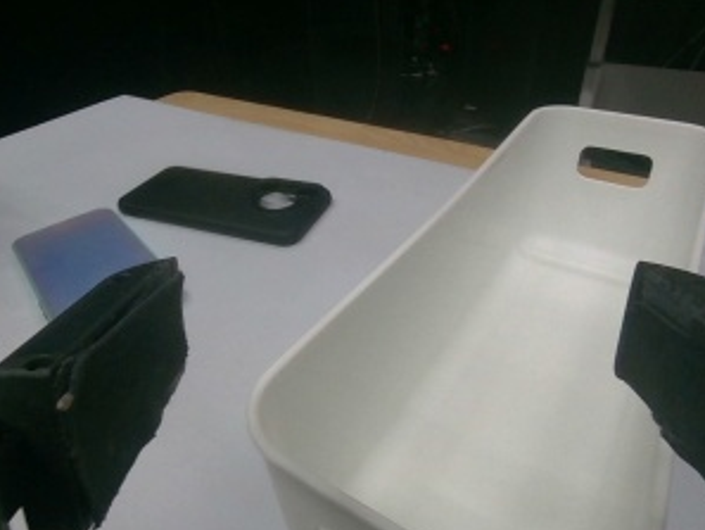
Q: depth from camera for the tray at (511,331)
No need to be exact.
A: It's about 287 mm away.
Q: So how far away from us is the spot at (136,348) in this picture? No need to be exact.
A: I'd say 76 mm.
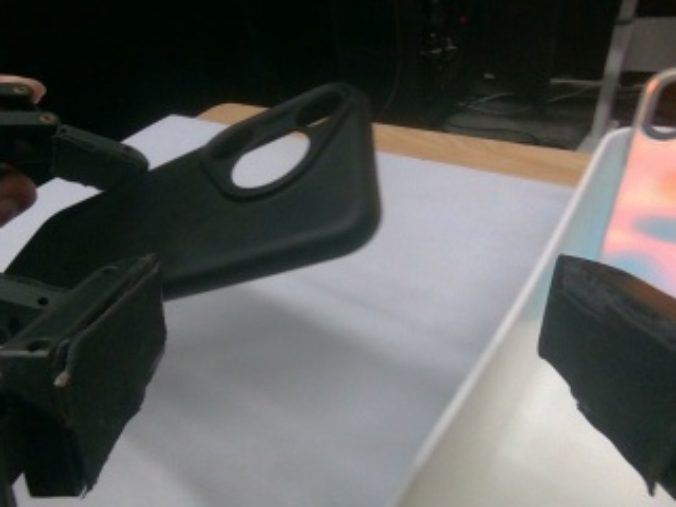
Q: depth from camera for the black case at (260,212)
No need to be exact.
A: It's about 134 mm away.
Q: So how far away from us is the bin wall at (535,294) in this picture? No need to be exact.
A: I'd say 186 mm.
